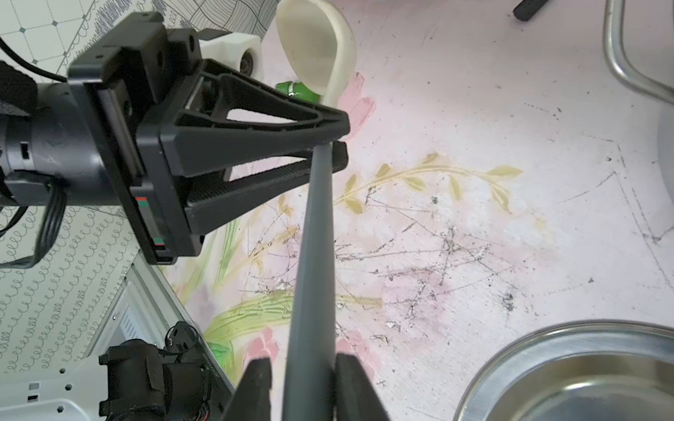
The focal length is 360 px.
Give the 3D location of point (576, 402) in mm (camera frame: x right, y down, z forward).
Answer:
(172, 129, 299)

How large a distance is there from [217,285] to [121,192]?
0.422m

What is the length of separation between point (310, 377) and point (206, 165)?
0.089m

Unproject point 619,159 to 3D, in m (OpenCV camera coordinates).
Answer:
(0.232, -0.042, 0.323)

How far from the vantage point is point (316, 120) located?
162 mm

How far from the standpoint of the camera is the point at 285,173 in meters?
0.164

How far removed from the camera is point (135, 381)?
1.309 feet

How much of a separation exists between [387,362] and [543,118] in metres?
0.269

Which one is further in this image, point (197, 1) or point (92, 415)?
point (197, 1)

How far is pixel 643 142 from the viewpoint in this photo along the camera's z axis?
12.48 inches

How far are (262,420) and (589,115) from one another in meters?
0.376

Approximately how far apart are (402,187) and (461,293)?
120mm

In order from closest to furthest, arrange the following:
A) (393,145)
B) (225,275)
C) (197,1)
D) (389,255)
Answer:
(389,255)
(393,145)
(225,275)
(197,1)

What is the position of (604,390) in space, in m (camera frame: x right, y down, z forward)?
(0.188, 0.118, 0.294)

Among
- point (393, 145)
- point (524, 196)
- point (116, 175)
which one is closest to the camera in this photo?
point (116, 175)

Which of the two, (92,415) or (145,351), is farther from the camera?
(145,351)

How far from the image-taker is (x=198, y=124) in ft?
0.456

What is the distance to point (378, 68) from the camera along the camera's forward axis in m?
0.477

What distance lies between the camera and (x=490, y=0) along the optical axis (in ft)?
1.361

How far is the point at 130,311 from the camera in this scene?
0.648m

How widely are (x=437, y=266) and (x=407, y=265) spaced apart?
0.102 ft

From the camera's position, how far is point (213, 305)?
0.536 meters

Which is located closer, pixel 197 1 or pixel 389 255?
pixel 389 255
